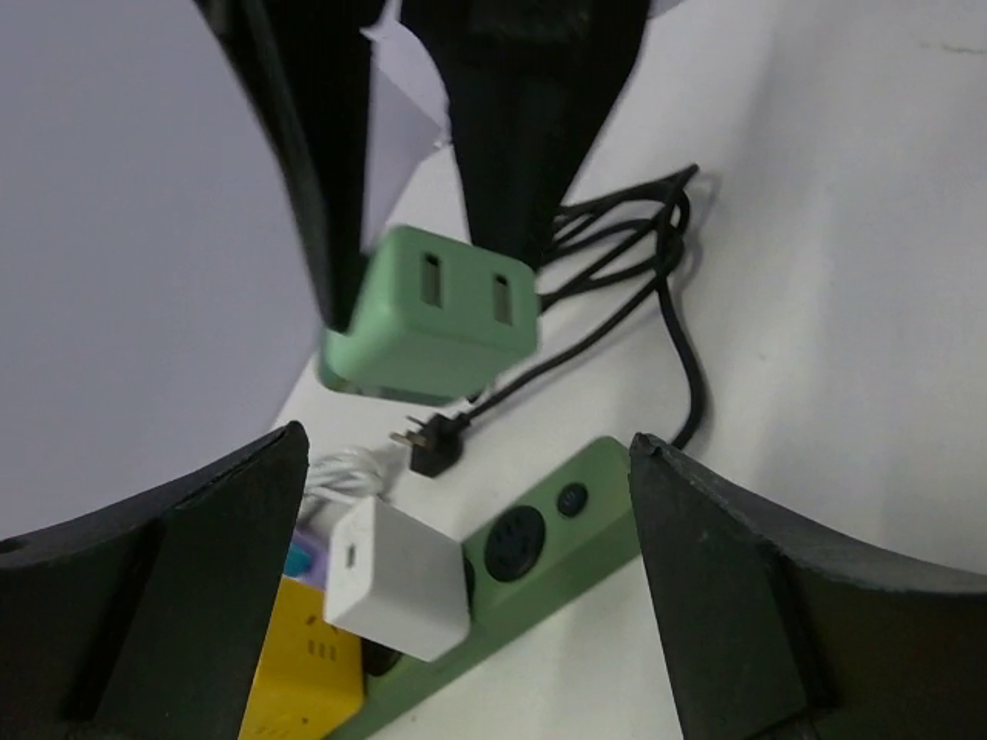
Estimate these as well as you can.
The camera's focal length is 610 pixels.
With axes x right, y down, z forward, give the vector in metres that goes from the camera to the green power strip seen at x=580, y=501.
0.039, 0.056, 0.264
